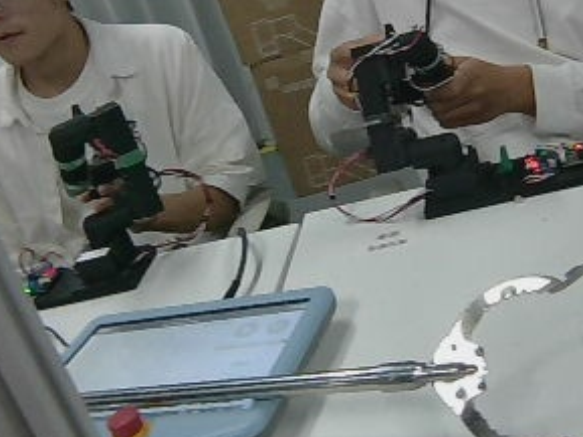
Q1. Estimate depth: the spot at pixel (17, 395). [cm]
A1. 42.4

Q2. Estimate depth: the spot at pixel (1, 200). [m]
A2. 1.486

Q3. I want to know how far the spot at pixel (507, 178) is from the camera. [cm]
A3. 104.6

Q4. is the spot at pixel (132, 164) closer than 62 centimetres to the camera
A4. No

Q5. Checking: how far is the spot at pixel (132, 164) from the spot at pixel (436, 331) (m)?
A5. 0.455

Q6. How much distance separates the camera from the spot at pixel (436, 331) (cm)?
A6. 86.6

